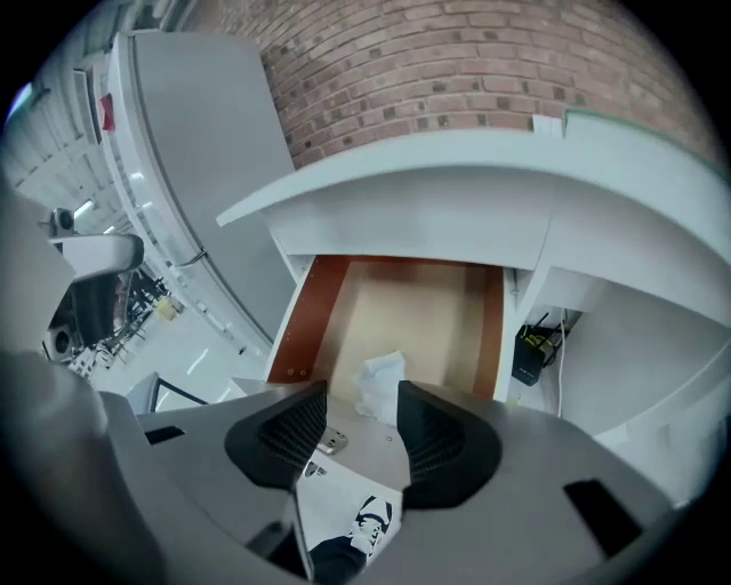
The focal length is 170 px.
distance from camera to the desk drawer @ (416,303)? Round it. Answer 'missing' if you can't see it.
29 centimeters
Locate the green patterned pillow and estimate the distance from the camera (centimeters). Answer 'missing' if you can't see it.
missing
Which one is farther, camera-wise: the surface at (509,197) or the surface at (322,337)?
the surface at (322,337)
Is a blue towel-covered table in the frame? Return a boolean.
false
